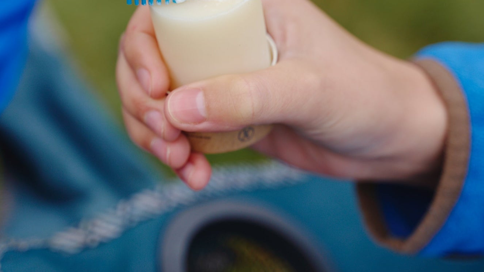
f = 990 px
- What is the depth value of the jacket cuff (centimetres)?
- 39.2 centimetres
